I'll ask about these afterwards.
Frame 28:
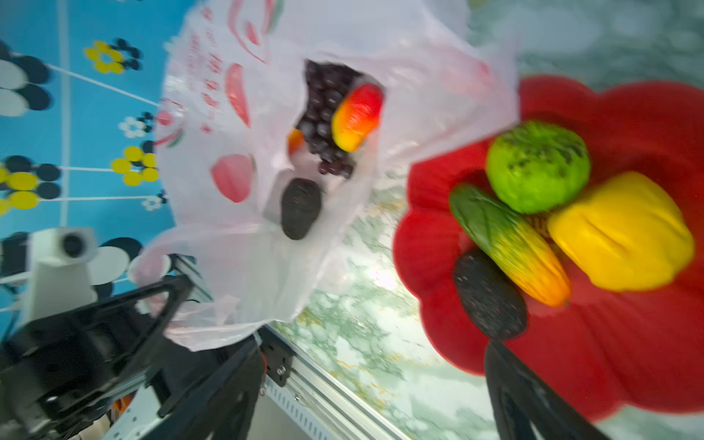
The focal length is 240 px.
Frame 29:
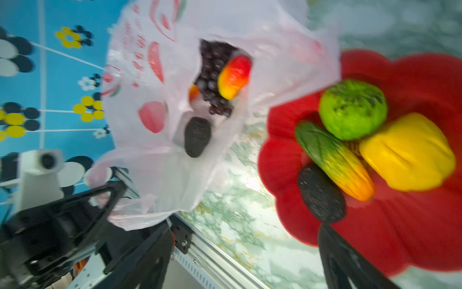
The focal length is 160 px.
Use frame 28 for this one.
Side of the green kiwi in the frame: right.
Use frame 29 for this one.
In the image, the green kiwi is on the right.
